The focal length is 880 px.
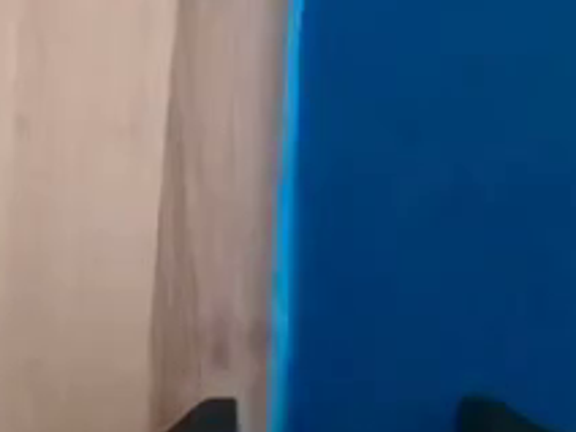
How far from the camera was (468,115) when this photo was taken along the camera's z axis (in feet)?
0.404

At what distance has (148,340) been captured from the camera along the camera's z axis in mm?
120

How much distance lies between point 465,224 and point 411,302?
1.4cm

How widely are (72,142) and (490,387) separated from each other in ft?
0.218

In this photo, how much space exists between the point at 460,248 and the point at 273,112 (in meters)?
0.035

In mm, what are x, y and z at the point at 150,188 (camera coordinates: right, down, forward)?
(-20, -4, 126)

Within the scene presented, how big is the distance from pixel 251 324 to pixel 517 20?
58 mm

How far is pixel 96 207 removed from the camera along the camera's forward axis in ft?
0.404

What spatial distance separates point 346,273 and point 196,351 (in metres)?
0.024

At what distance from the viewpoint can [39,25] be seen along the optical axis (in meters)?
0.128

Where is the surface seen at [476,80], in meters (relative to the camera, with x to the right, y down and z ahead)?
(0.026, -0.019, 0.125)

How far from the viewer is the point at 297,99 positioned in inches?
4.67

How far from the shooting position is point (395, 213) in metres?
0.118

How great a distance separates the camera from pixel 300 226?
11.4 cm

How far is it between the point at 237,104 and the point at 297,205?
24mm

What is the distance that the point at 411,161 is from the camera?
4.71 inches

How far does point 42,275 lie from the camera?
0.390 ft

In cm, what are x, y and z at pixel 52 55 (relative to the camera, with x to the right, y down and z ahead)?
(-3.4, -2.3, 12.7)
